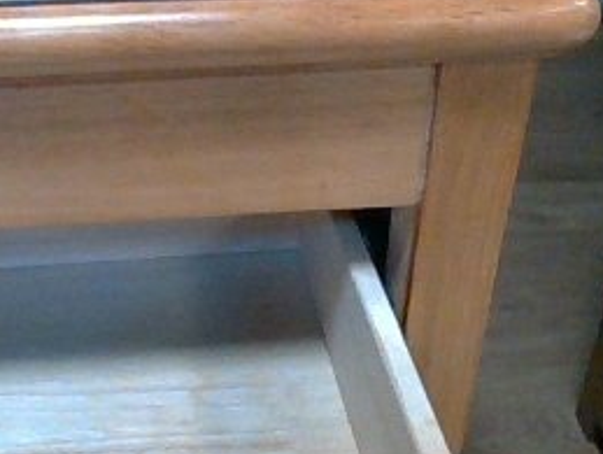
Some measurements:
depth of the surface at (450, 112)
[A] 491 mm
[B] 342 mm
[B] 342 mm
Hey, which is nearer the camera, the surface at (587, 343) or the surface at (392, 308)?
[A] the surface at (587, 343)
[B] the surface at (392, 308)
[B] the surface at (392, 308)
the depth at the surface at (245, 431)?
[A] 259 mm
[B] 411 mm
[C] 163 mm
[B] 411 mm
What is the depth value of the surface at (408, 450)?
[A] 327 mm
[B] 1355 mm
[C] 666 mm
[A] 327 mm
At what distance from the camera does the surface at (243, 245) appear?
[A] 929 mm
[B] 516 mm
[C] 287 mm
[B] 516 mm
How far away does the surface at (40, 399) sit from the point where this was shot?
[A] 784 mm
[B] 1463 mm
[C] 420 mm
[C] 420 mm
